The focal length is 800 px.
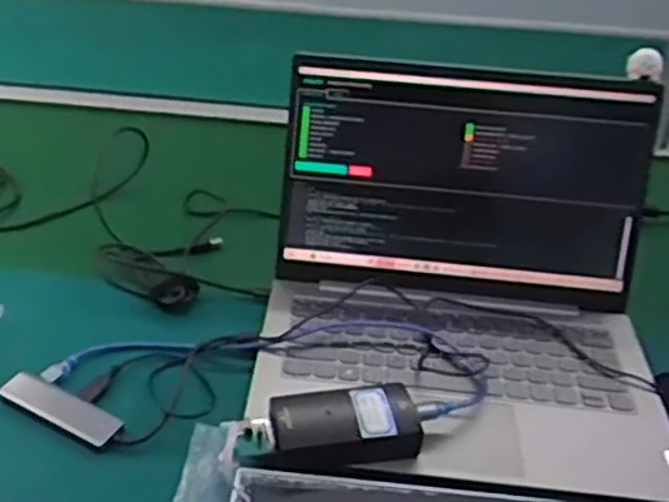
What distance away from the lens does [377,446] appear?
1.825 ft

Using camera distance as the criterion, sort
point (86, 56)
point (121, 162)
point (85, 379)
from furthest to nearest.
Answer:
point (86, 56), point (121, 162), point (85, 379)

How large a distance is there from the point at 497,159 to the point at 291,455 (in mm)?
309

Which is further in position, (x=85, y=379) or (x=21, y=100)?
(x=21, y=100)

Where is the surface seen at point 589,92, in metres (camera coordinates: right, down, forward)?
(0.204, -0.127, 0.655)

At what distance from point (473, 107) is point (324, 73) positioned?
0.13m

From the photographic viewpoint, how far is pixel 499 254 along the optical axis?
71.8 centimetres

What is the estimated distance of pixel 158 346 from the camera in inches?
26.60

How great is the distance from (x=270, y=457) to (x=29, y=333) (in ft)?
0.88

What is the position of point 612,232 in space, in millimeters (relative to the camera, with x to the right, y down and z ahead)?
(240, -16, 708)

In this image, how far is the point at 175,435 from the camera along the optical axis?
0.59 m

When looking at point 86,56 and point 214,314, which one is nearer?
point 214,314

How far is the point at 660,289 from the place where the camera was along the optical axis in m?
0.74

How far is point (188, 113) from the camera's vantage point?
1.07 m

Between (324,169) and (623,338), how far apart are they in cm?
29.1

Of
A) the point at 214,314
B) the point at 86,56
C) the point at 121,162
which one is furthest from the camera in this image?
the point at 86,56

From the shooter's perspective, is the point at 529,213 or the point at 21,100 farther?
the point at 21,100

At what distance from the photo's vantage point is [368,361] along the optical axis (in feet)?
2.14

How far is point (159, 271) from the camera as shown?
0.73 m

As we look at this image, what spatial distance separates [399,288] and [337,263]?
6.2 cm

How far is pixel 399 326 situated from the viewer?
682mm

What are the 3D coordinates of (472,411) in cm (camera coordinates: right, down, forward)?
(10.3, 12.1, 60.7)

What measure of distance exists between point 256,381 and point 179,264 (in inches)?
7.53
